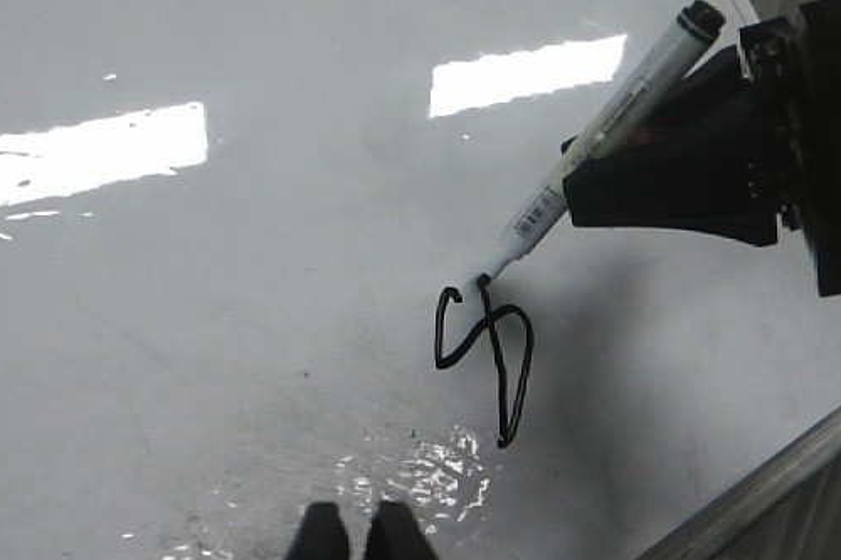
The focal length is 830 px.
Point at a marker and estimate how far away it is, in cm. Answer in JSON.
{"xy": [685, 41], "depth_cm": 27.9}
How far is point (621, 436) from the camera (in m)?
0.384
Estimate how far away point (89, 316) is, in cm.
26.5
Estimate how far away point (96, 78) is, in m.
0.293
